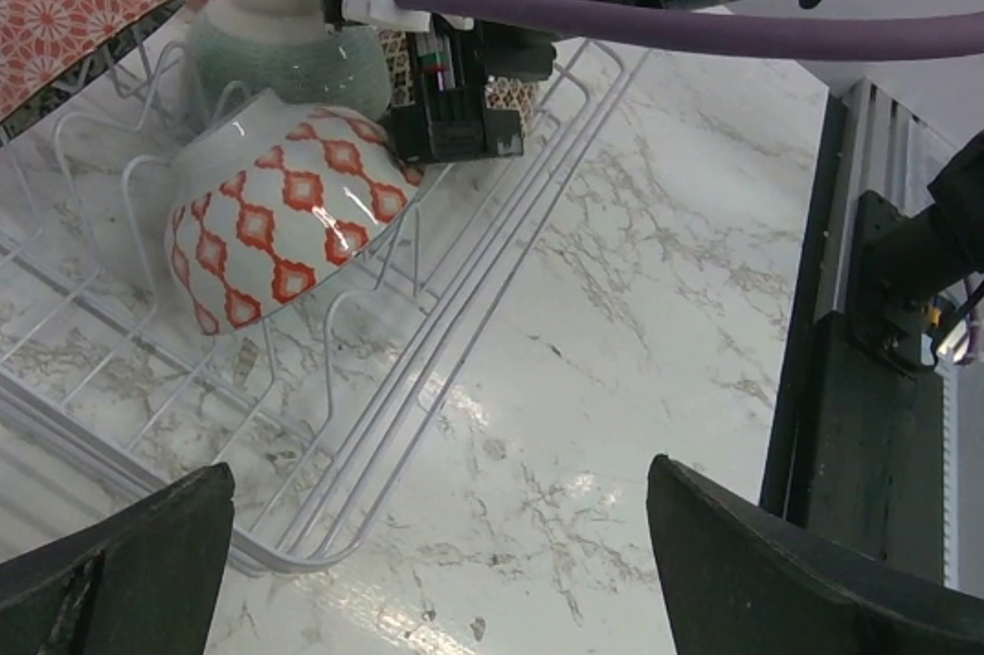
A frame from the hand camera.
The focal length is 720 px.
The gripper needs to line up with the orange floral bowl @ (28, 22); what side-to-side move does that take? Left 13.9cm.
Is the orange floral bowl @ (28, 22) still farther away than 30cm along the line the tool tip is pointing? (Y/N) N.
